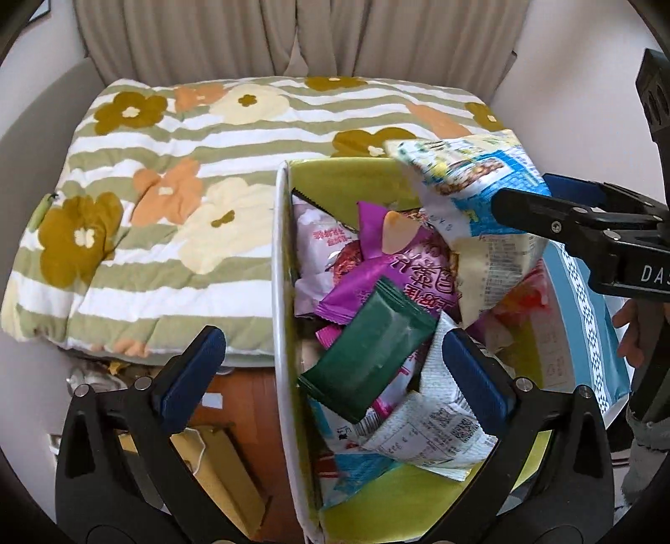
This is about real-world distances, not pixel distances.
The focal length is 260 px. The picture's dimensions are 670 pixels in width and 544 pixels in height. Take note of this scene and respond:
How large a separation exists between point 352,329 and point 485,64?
5.361ft

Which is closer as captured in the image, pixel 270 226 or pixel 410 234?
pixel 410 234

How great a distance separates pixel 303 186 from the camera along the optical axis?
24.0cm

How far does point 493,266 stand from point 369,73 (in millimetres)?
1392

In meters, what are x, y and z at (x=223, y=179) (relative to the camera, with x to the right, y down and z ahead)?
(-0.295, -0.210, 0.613)

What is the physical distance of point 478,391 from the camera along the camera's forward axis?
77 millimetres

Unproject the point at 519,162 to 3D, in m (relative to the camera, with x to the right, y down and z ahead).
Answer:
(0.112, -0.058, 0.119)

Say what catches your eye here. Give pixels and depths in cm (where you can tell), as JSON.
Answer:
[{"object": "blue-and-white flat package", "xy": [586, 301]}, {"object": "large blue-and-cream snack bag", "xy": [469, 188], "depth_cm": 12.0}, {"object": "green-lined white box", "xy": [282, 268], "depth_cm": 17.6}, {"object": "floral striped quilt", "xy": [168, 201], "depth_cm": 55.9}, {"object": "dark green packet", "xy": [369, 356], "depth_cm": 16.0}]

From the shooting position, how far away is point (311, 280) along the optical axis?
212 mm

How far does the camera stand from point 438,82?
118.3cm

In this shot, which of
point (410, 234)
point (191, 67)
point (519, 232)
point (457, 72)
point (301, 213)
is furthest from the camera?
point (457, 72)

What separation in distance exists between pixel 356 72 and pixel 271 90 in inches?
22.33

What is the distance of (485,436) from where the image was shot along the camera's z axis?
0.373 ft

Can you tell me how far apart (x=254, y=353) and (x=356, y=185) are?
35.8 centimetres

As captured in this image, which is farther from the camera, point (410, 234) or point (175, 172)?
point (175, 172)

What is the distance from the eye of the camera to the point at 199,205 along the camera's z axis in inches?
22.38

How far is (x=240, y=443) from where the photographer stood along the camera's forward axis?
1.554ft

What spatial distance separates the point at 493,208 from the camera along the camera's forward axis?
112mm
